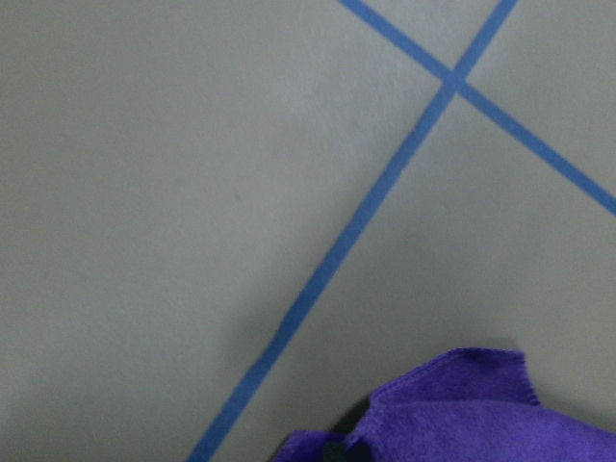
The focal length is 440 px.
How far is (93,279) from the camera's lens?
0.741 ft

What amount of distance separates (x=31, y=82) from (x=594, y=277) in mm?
335

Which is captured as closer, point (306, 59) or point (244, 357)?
point (244, 357)

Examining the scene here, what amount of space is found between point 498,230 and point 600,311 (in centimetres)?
8.1

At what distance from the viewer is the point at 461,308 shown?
25.1 cm

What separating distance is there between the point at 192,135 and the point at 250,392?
140 millimetres

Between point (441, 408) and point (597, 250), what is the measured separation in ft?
0.45

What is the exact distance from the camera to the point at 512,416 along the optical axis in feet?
0.79

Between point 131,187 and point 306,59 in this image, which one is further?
point 306,59

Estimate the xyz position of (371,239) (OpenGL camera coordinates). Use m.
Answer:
(0.035, -0.005, -0.249)

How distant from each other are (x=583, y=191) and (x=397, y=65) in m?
0.14

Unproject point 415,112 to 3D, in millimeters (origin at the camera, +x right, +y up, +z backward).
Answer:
(63, 70, -265)

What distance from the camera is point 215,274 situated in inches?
9.17

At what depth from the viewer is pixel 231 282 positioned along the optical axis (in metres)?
0.23

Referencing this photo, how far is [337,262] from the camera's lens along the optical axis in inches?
9.68

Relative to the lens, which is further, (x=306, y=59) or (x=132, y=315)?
(x=306, y=59)

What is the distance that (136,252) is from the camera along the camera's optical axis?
9.06 inches

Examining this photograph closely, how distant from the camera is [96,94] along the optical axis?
0.23 m

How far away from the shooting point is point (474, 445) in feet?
0.75

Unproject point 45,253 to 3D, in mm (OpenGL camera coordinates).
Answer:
(-132, -12, -222)

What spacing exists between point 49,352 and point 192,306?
7.1 cm
